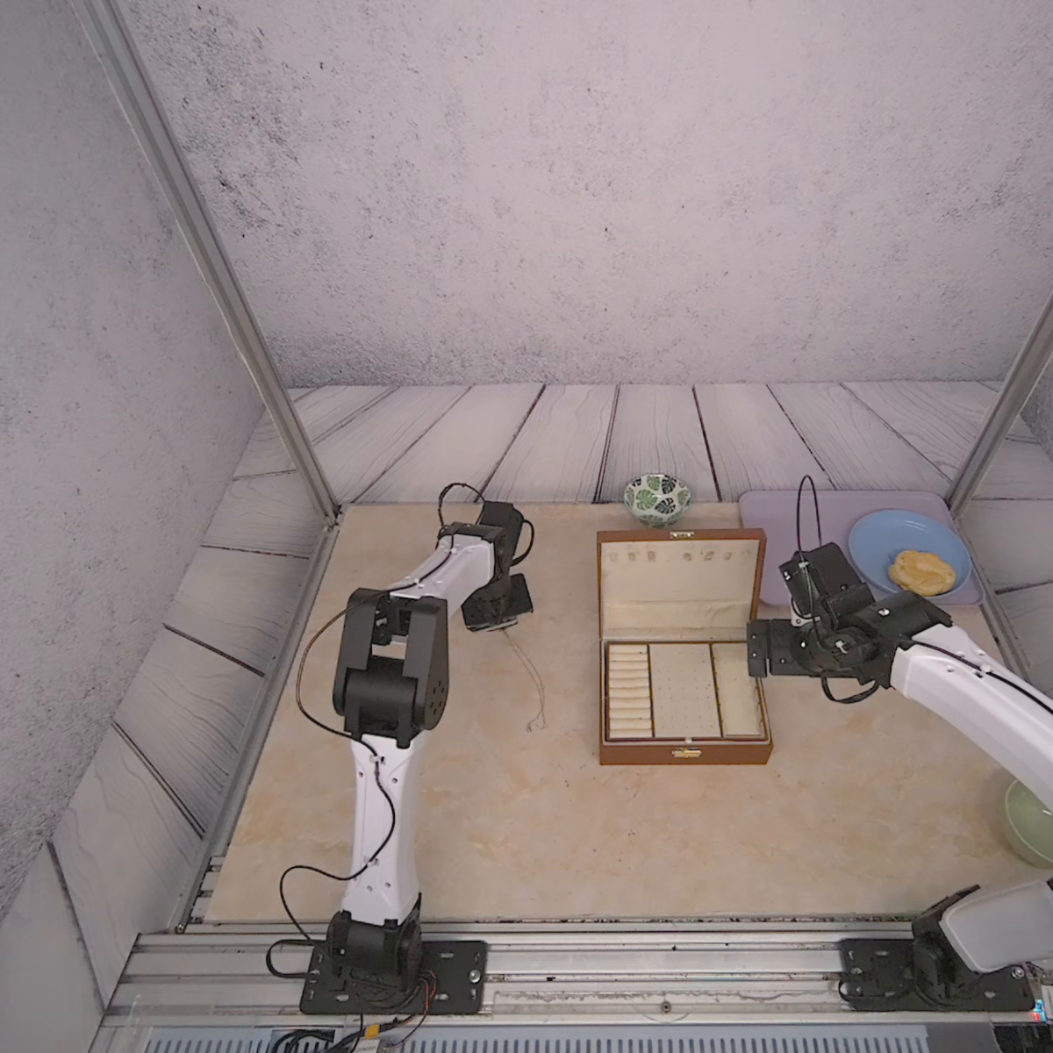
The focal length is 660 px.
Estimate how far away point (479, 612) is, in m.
0.972
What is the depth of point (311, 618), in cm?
108.4
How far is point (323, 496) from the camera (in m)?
1.225
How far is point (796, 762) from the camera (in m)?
0.914
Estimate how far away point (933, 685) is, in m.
0.542
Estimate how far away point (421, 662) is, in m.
0.610
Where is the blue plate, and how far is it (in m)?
(874, 545), 1.131 m
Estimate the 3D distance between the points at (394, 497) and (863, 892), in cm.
99.6
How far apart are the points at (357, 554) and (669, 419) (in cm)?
59.1
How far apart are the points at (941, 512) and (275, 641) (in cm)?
118.2
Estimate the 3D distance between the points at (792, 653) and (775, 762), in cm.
24.5
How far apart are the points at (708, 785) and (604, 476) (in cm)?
58.1
